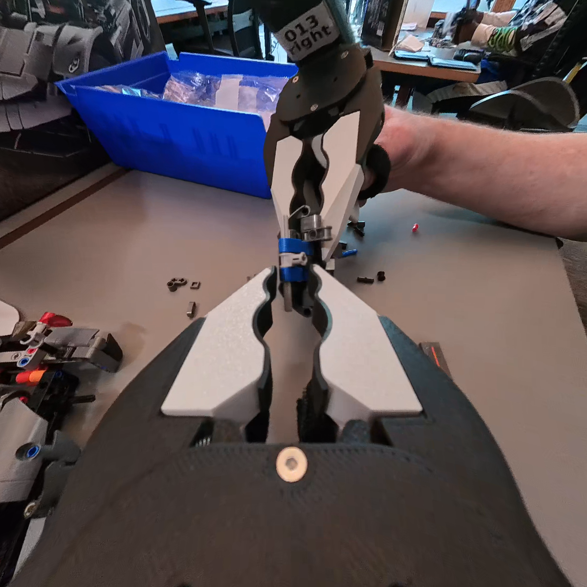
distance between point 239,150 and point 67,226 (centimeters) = 23
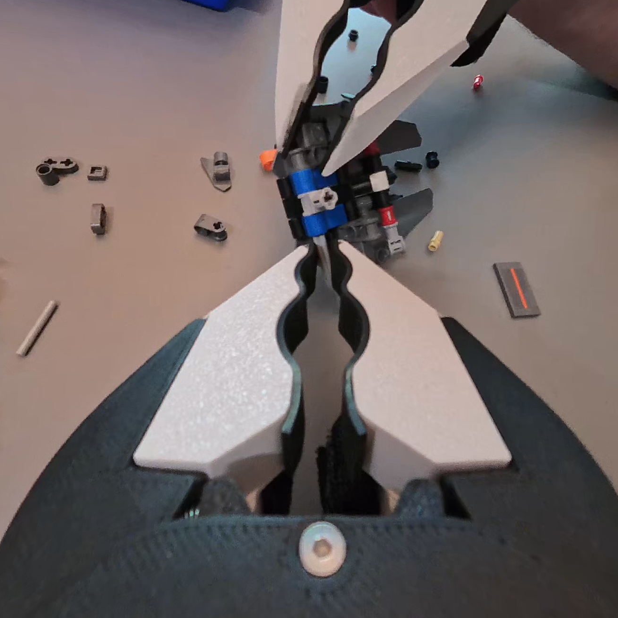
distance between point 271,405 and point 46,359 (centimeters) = 13
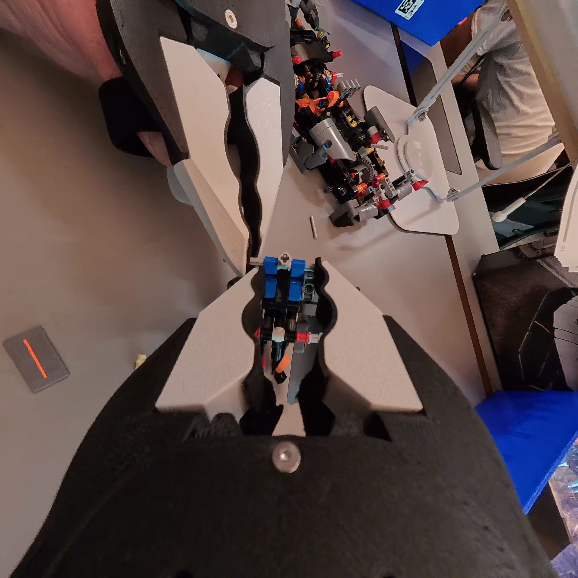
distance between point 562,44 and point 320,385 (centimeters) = 34
